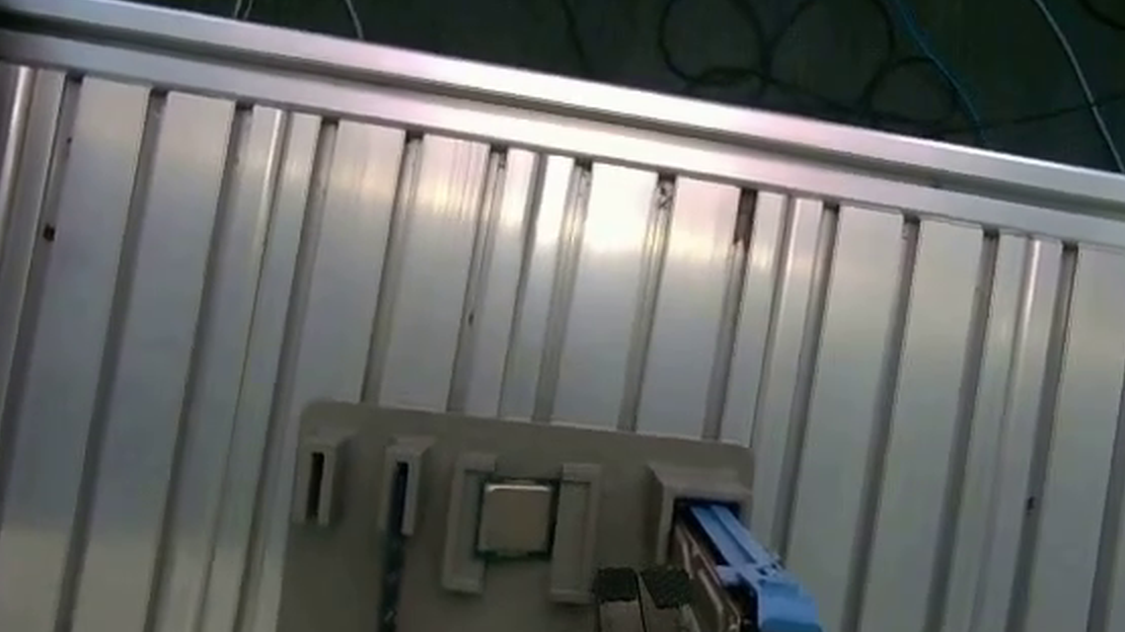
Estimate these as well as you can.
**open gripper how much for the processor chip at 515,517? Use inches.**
1.2in

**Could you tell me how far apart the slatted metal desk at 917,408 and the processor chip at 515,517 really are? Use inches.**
7.7in

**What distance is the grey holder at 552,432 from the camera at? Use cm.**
36.7cm

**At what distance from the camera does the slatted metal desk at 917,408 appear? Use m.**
0.383m

